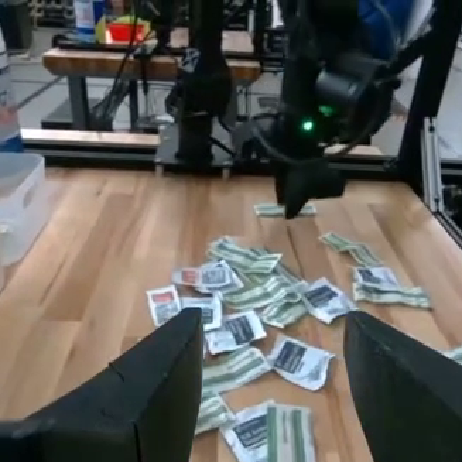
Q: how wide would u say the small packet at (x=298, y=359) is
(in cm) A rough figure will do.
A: ~5 cm
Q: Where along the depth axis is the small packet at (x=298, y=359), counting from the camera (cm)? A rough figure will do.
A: ~41 cm
